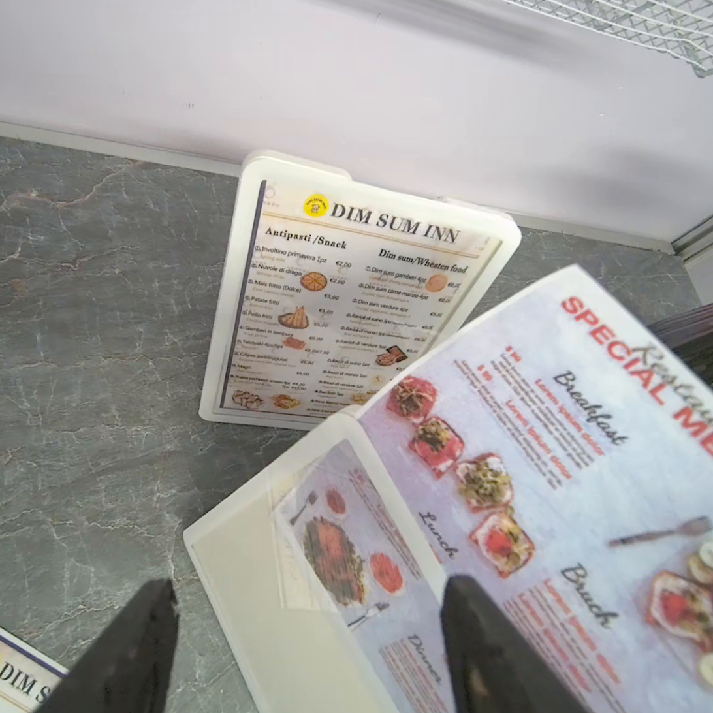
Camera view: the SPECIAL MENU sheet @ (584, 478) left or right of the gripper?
Confirmed: right.
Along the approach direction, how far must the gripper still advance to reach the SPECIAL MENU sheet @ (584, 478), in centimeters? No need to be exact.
Around 6 cm forward.
